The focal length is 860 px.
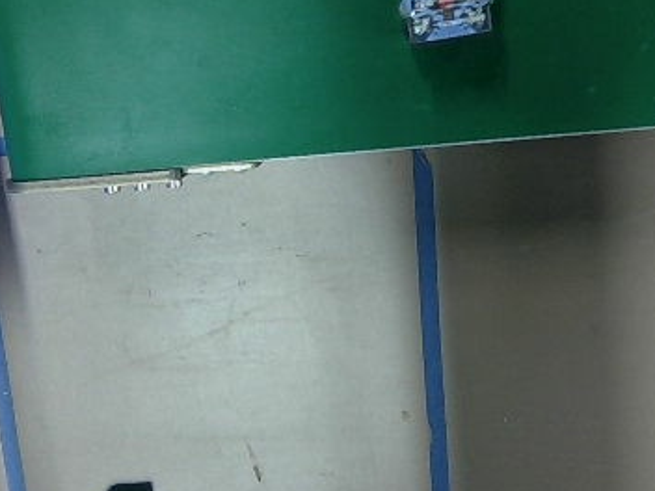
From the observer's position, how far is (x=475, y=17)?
0.334 metres

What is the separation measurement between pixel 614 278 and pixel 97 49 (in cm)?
28.1

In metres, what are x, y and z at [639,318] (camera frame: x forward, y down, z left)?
(0.455, 0.039, -0.165)

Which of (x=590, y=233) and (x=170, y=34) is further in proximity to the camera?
(x=590, y=233)

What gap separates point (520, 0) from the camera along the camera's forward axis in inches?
13.97

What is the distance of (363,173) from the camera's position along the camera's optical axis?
446 millimetres

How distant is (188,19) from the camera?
36.6 centimetres

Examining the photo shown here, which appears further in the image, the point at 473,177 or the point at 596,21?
the point at 473,177

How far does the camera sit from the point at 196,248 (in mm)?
463

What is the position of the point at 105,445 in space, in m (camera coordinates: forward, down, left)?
(0.495, 0.111, 0.124)

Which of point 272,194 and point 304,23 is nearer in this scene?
point 304,23

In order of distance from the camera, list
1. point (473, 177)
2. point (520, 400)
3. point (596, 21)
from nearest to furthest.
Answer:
point (596, 21) < point (473, 177) < point (520, 400)

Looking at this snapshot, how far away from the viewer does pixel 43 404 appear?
1.612 ft

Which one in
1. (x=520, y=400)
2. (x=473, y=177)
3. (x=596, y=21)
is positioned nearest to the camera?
(x=596, y=21)

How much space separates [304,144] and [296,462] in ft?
0.658

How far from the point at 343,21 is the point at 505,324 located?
0.627ft

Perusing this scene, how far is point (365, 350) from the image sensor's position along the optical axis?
47.0cm

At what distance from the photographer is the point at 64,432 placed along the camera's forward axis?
0.494 metres

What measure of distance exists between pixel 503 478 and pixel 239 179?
220 millimetres

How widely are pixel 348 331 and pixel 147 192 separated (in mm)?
130

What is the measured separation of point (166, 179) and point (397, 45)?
117 millimetres

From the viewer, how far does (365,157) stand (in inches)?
17.47

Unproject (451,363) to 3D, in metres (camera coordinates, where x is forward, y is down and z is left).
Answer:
(0.469, 0.064, -0.067)
